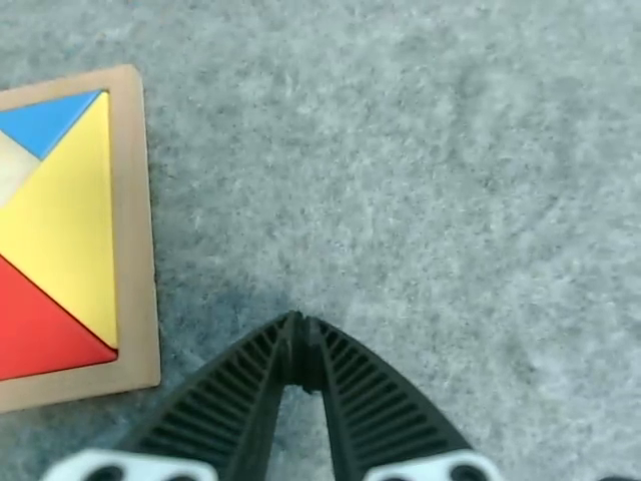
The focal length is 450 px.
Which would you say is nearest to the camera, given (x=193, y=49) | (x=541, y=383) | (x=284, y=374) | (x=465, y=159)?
(x=284, y=374)

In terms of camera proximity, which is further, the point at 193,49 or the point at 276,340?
the point at 193,49

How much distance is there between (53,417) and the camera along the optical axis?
14.8 cm

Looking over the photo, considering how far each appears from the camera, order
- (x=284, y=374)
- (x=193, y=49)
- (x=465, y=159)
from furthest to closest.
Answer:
(x=193, y=49)
(x=465, y=159)
(x=284, y=374)

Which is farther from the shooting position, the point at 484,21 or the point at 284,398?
the point at 484,21

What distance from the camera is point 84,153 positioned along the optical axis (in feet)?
0.535

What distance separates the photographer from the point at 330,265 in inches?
5.98

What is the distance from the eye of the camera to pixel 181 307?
154 millimetres

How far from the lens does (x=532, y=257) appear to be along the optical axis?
0.478 feet

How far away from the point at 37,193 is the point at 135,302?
55mm

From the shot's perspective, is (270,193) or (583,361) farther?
(270,193)

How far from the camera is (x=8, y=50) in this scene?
0.629 ft

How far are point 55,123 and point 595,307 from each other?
0.643ft

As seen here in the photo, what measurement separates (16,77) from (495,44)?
0.193m

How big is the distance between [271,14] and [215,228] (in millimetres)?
91

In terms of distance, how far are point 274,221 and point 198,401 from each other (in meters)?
0.076

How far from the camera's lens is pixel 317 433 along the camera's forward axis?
139 millimetres

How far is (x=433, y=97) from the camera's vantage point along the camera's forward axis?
0.165 m

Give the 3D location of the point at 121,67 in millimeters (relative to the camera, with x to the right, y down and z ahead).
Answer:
(-80, -66, 173)

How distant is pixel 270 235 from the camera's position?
0.514 feet

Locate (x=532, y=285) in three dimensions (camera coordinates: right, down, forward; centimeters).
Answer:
(6.3, 1.4, 14.3)

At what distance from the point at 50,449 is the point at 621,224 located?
0.647ft

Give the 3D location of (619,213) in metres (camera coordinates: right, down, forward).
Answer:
(0.092, -0.009, 0.146)
